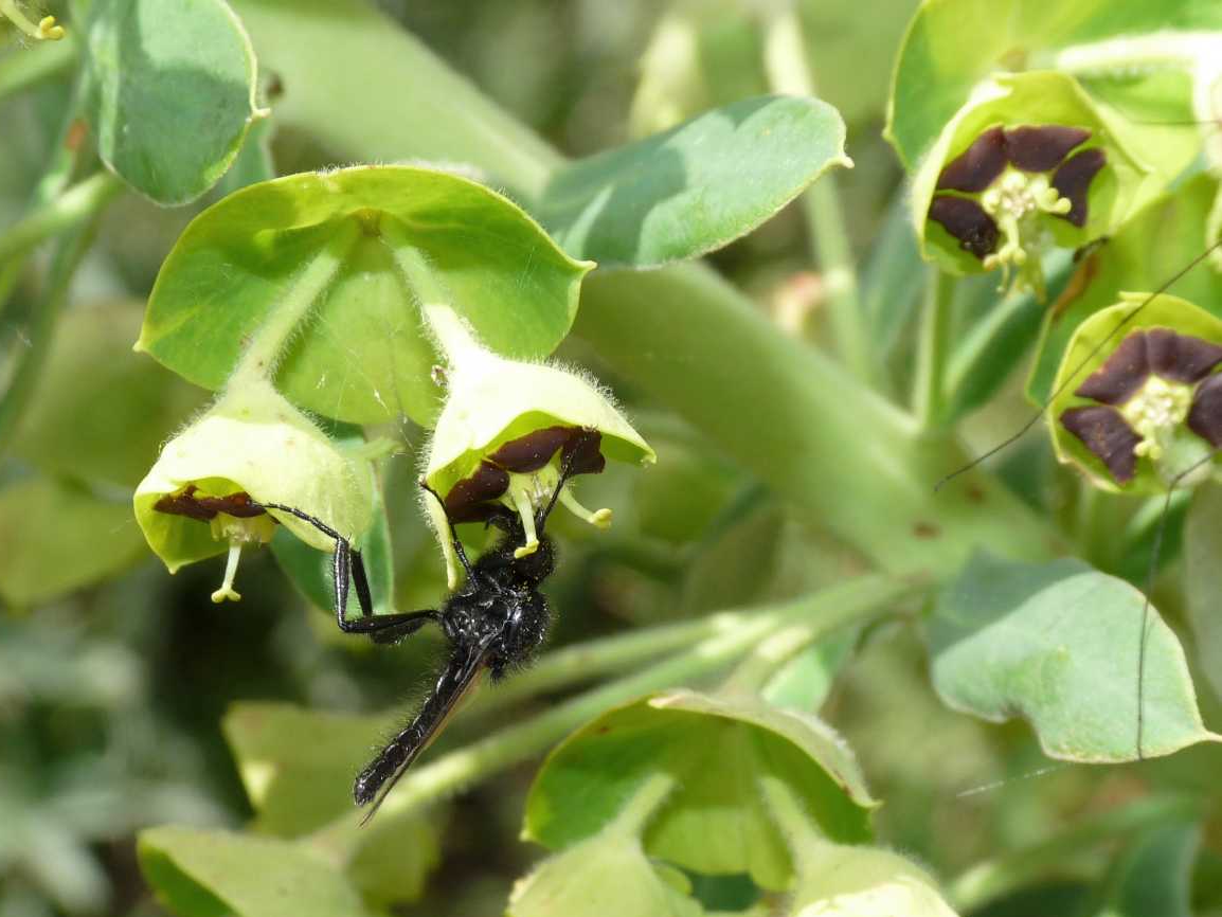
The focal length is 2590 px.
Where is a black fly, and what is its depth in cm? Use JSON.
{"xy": [466, 619], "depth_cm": 7.8}
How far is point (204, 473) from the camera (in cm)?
6.2
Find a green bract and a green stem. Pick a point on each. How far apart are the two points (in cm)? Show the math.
Green bract: at (362, 287), depth ≈ 6.8 cm
Green stem: at (607, 699), depth ≈ 7.5 cm
Offset across the image ≈ 1.3 cm
Depth offset = 7.5 − 6.8 = 0.7 cm
Total distance = √(offset across the image² + depth offset²) = √(1.3² + 0.7²) = 1.5 cm
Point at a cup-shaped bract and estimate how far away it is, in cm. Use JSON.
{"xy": [1023, 178], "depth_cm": 6.7}
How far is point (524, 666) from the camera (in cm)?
8.0
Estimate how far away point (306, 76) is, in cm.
7.7
